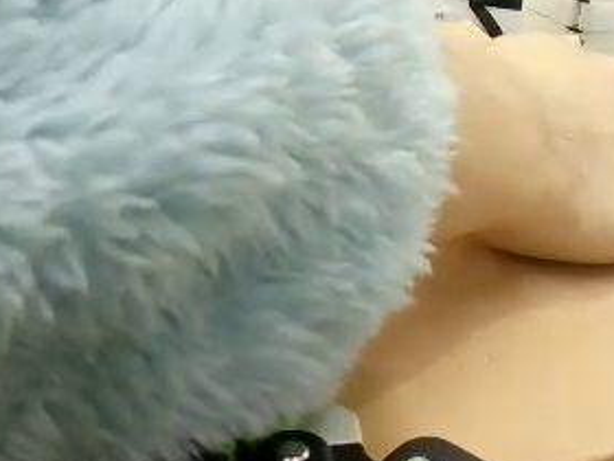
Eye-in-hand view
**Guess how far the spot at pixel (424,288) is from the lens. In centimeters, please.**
Approximately 21 cm.

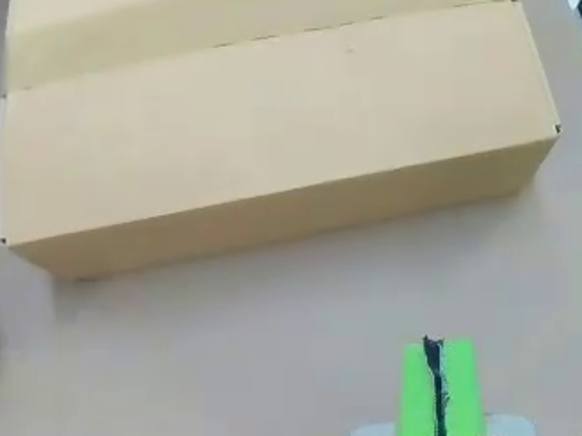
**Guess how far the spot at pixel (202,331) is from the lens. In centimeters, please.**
Approximately 45 cm.

